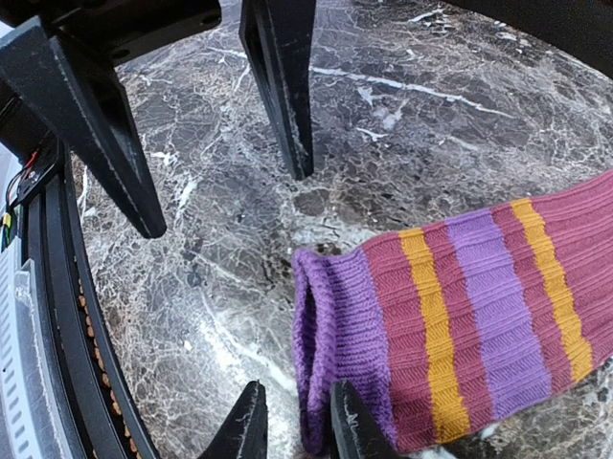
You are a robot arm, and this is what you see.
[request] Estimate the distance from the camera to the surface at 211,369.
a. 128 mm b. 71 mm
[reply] a.
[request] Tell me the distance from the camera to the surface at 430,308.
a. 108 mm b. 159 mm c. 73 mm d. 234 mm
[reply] a.
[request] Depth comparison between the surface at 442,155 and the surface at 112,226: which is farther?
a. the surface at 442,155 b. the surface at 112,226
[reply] b.
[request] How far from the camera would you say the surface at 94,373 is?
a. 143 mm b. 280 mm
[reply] a.
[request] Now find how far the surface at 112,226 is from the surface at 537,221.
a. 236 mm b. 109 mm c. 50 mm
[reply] a.
